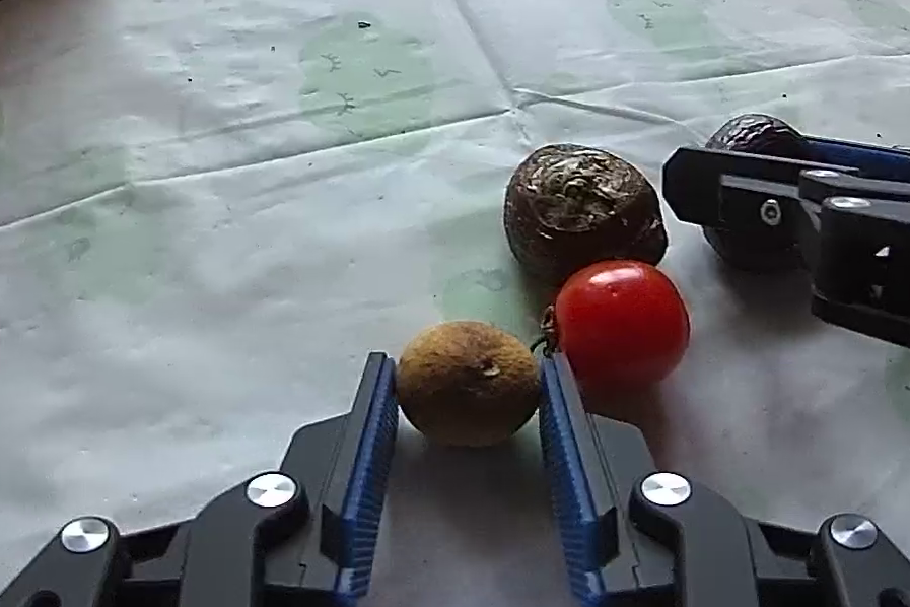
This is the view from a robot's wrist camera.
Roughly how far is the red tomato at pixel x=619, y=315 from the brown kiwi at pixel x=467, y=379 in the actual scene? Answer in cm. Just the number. 3.2
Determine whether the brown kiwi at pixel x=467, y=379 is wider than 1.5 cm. Yes
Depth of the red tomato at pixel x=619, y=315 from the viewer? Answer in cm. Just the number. 11.8
